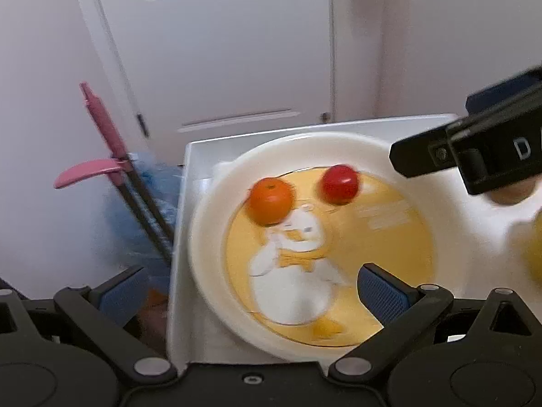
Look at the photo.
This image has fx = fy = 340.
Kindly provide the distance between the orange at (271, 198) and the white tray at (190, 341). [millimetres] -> 115 millimetres
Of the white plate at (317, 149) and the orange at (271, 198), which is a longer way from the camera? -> the white plate
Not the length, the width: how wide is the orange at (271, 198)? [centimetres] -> 3.4 centimetres
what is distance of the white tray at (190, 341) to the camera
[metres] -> 0.196 metres
